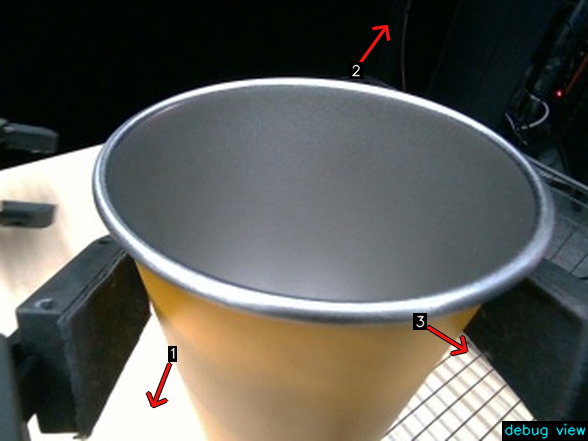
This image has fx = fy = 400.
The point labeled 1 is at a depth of 0.276 m.
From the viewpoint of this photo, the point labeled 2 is 1.475 m away.
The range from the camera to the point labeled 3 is 0.340 m.
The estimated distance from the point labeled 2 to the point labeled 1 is 1.525 m.
